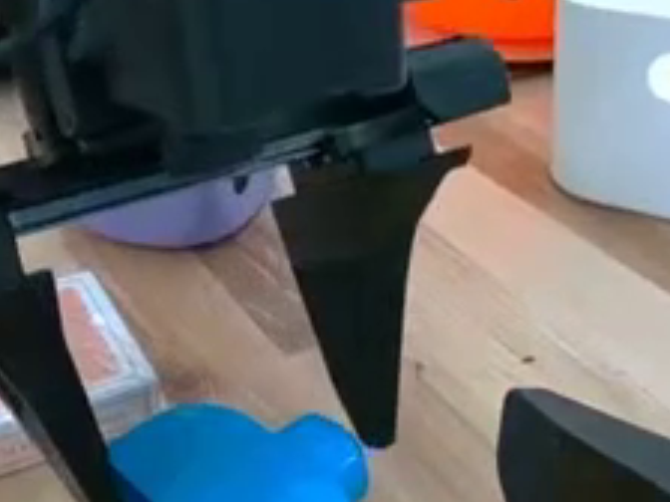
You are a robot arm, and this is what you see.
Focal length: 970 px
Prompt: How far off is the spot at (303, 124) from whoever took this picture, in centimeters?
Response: Around 24.9 cm.

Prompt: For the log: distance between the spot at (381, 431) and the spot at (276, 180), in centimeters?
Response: Around 16.9 cm.

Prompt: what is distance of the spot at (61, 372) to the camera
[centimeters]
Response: Around 20.5 cm.

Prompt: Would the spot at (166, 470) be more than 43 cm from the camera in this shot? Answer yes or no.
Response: No.

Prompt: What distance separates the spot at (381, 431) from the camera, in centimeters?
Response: Around 26.3 cm.

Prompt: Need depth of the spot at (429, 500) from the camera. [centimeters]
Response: Around 27.8 cm.

